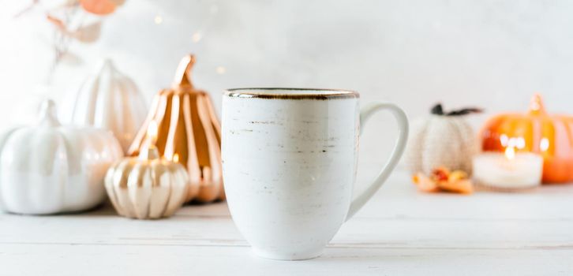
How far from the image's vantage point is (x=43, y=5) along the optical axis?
1029mm

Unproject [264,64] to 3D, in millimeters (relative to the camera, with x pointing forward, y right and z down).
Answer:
(1063, -41, -133)

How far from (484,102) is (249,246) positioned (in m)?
0.68

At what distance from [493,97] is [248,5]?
482 mm

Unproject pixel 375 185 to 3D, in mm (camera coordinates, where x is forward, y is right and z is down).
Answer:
(577, 87, 47)

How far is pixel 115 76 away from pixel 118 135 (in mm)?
83

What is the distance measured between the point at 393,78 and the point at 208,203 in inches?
18.6

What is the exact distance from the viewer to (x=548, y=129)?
3.12 ft

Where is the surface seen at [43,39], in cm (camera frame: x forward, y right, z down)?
(104, -43, -17)

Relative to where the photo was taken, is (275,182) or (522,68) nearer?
(275,182)

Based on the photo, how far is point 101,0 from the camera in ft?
2.88

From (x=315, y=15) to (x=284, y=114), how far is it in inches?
23.3

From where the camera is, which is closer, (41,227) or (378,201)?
(41,227)

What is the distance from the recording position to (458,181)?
87 cm

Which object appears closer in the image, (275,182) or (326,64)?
(275,182)

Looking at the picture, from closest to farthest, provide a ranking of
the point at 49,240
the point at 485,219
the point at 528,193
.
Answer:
the point at 49,240 < the point at 485,219 < the point at 528,193

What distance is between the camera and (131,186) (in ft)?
2.20

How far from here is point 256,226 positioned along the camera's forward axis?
1.72 ft

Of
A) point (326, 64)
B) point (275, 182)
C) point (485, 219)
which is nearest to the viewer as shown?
point (275, 182)

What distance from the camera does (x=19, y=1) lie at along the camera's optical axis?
3.35 ft

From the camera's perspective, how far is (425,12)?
1067mm

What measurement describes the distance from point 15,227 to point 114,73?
0.28m

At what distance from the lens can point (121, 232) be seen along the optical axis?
0.63 meters
